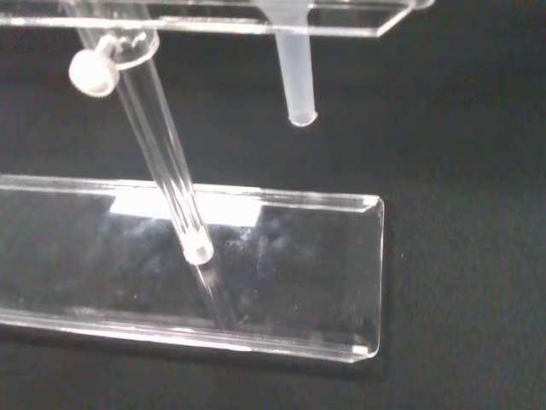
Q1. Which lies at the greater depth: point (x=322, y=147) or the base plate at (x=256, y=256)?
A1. point (x=322, y=147)

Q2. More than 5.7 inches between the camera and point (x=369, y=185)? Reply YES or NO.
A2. YES

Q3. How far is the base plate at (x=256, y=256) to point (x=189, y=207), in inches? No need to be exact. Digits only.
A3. 2

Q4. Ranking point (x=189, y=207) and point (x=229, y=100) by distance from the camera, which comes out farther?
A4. point (x=229, y=100)

